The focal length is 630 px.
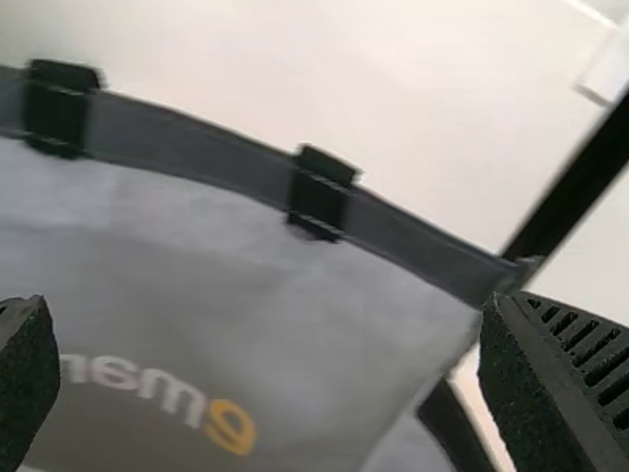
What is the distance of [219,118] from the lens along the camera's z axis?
748 mm

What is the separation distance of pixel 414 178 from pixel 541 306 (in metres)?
0.539

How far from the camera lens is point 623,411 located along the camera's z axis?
0.079 meters

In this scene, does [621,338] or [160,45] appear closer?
[621,338]

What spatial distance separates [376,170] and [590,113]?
219 millimetres

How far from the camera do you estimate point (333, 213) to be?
26.1cm

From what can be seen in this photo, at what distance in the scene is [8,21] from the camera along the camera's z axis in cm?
87.7

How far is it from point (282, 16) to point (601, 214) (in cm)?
35.8

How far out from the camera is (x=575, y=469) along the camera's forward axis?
7.5cm

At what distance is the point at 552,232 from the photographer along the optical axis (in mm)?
564

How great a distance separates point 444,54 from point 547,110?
102mm

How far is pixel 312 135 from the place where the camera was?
685 millimetres

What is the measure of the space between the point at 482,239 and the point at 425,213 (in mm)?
64

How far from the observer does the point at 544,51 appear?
0.510 metres

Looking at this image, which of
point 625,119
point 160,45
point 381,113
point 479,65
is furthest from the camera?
point 160,45

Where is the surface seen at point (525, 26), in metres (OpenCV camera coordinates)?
(0.170, -0.169, 0.510)

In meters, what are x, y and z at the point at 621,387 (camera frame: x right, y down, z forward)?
(0.042, 0.021, 0.084)

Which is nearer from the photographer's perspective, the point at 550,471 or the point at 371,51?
the point at 550,471

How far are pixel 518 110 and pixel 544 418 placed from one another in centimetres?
49.9

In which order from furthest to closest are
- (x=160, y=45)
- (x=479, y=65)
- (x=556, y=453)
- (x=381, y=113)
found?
(x=160, y=45) > (x=381, y=113) > (x=479, y=65) > (x=556, y=453)

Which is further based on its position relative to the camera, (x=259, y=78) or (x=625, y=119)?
(x=259, y=78)

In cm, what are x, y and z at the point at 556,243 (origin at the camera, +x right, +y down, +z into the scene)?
(22.1, 0.7, 56.8)

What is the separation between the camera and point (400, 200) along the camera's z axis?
2.161 feet
